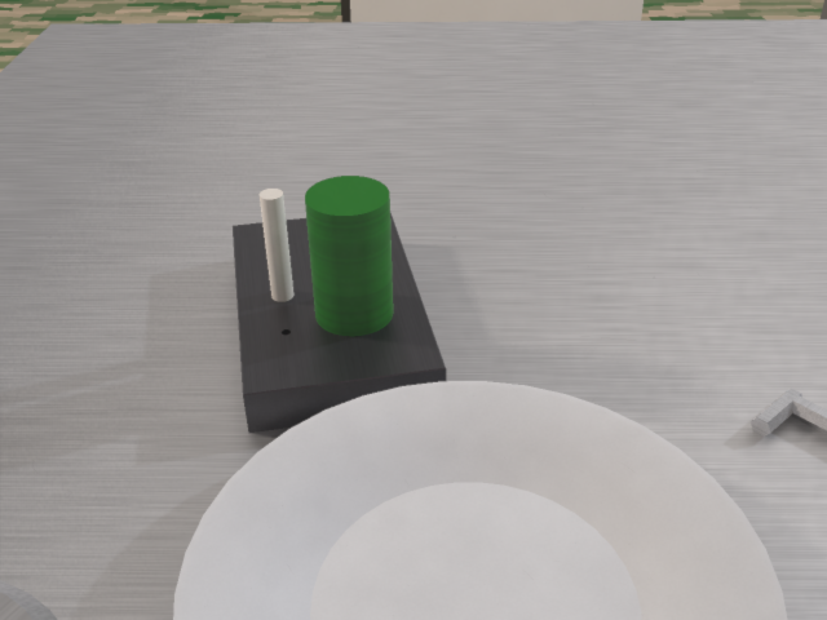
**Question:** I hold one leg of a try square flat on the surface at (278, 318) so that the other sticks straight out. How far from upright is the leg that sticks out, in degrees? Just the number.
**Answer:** 0

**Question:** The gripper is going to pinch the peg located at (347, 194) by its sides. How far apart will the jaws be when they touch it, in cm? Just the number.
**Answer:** 3.4

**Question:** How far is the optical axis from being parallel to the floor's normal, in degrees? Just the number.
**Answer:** 55

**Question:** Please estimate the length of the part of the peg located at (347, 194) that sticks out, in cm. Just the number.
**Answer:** 5.8

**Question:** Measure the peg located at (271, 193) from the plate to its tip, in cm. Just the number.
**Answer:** 5.1

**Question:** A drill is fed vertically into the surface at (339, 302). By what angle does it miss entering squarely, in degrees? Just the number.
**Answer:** 90

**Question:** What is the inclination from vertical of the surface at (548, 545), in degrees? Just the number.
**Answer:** 90

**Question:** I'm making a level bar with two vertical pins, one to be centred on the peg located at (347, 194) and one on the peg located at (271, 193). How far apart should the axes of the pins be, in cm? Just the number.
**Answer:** 3.6

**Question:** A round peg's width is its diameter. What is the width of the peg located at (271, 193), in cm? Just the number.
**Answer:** 1.0

